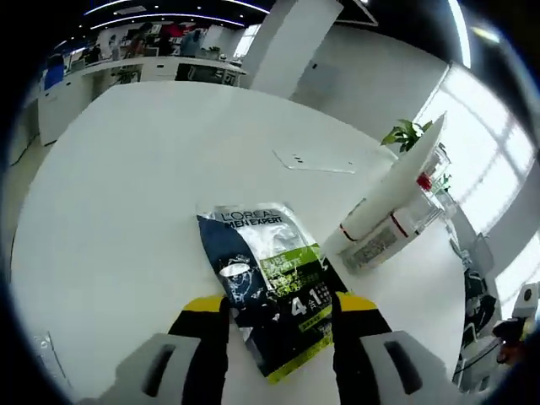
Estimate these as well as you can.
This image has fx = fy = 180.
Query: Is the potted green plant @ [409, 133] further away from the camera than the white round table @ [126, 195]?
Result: Yes.
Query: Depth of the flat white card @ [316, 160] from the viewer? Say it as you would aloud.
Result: Thirty-five centimetres.
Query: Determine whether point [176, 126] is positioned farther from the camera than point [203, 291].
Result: Yes.
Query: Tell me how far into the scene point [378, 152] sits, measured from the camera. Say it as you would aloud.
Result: Eighty-seven centimetres.
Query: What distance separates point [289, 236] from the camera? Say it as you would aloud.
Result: Eighteen centimetres.
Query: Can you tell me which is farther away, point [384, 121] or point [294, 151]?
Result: Point [384, 121].
